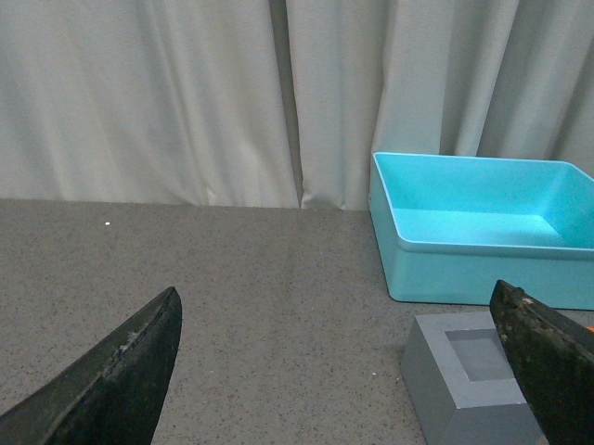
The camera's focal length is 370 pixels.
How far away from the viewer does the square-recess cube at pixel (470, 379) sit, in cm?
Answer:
31.0 cm
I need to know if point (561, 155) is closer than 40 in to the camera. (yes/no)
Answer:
yes
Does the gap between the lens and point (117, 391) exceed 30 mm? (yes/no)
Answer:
yes
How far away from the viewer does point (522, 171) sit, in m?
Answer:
0.610 m
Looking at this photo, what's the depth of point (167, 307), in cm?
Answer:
8.8 cm
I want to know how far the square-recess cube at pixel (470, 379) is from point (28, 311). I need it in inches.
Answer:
19.1 in
